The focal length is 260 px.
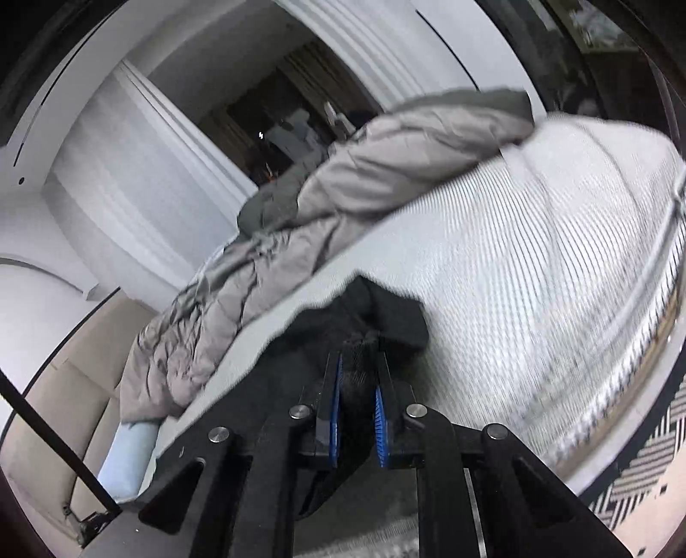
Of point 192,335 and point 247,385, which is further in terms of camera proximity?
point 192,335

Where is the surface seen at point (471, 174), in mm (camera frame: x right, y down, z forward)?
(235, -247, 470)

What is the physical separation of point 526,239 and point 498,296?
0.09 meters

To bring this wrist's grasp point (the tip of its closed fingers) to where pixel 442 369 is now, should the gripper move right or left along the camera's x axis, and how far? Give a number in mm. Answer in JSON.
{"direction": "right", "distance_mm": 81}

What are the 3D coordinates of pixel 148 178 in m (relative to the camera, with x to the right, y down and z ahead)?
(-1.580, -0.881, 1.410)

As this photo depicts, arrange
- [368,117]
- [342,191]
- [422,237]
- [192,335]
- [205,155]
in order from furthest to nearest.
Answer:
[368,117] → [205,155] → [192,335] → [342,191] → [422,237]

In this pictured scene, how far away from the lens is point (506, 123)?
1.251 feet

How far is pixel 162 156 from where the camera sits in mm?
1385

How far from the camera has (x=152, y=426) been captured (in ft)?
2.57

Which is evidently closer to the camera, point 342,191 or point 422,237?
point 422,237

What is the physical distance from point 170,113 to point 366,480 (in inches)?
87.52

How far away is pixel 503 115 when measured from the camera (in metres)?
0.37

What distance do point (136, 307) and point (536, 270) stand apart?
2.44 m

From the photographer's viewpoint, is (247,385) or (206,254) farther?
(206,254)

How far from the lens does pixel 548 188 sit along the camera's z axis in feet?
0.92

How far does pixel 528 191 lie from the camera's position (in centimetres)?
31.0

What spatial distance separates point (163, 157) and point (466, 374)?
7.275 feet

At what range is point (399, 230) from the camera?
524 millimetres

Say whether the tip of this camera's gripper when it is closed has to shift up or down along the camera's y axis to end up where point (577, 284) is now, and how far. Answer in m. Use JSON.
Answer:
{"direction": "up", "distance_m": 0.046}

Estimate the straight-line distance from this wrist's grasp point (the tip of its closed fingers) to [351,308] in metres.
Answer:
0.24

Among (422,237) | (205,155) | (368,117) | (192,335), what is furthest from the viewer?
(368,117)

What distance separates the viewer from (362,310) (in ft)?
1.16

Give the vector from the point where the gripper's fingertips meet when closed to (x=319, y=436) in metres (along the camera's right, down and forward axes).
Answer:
(-0.012, 0.005, -0.058)

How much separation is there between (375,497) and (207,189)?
204.3 cm

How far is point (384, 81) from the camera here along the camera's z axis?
1.60 metres

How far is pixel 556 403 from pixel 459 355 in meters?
0.11

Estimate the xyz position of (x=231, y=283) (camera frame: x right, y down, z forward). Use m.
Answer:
(-0.431, -0.039, 0.851)
